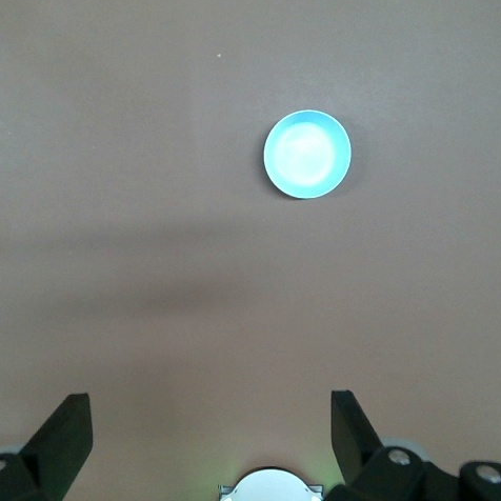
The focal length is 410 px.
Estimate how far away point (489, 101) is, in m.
0.582
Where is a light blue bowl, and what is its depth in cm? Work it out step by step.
Location: (306, 148)
Endpoints: (264, 154), (351, 154)
Size in the image = 351 - 264 = 87 px
Physical size ≈ 12.3 cm
Distance from the camera = focal length · physical size / size in the image = 410 · 12.3 / 87 = 58.0 cm
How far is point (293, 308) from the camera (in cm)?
66.3
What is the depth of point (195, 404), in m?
0.709
